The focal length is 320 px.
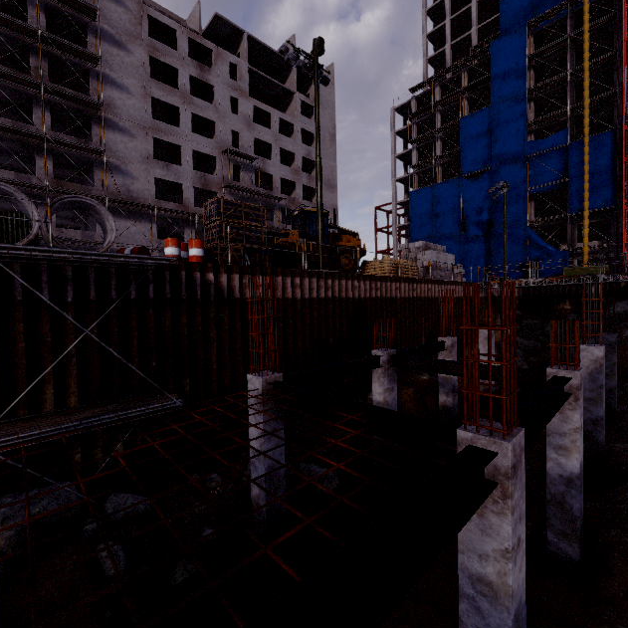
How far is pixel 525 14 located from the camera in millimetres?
42162

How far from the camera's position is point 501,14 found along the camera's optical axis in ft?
145

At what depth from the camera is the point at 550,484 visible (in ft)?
24.7

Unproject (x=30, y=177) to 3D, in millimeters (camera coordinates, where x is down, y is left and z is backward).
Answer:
(-11027, 22900, -25627)

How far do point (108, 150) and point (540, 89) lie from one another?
49319 mm

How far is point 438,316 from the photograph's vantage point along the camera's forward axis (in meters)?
23.2

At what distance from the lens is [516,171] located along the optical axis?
132 ft

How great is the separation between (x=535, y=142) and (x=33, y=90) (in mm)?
51140

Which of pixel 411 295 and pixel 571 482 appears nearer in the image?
pixel 571 482

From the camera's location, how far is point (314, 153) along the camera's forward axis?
47210mm

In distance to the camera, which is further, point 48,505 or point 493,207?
point 493,207

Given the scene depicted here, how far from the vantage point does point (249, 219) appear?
43.4 ft

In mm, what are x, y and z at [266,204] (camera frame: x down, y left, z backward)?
(-14906, 6483, -43266)

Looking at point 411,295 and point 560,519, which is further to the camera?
point 411,295

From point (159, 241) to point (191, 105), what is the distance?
1558cm

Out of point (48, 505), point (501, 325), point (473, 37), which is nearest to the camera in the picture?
point (501, 325)

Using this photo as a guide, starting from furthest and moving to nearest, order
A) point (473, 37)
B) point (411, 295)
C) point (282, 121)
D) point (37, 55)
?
point (473, 37)
point (282, 121)
point (37, 55)
point (411, 295)

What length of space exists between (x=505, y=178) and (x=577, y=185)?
7.82m

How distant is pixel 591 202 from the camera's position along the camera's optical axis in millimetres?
35180

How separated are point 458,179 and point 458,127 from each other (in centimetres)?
1208

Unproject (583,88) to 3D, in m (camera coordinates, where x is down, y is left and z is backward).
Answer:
(-24.74, -29.52, -35.00)

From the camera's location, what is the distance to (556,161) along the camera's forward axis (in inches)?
1480

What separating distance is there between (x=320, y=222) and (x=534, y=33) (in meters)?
47.5
